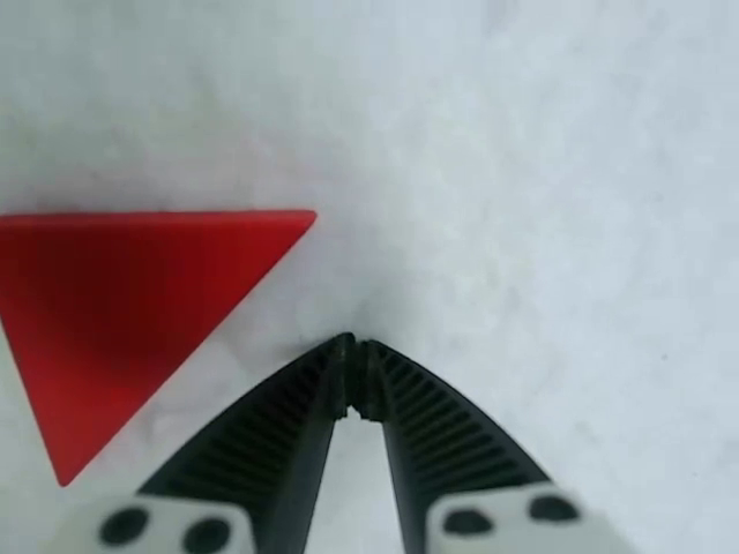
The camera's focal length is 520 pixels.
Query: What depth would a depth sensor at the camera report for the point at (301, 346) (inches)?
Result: 4.6 in
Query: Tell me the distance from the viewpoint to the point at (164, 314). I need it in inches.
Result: 4.2 in
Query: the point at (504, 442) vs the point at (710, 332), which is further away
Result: the point at (710, 332)
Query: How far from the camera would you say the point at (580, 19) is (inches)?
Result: 3.5 in
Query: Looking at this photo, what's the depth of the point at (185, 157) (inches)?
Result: 4.0 in
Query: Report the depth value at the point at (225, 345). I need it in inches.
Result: 4.6 in
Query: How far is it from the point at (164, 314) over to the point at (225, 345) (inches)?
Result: 0.6 in
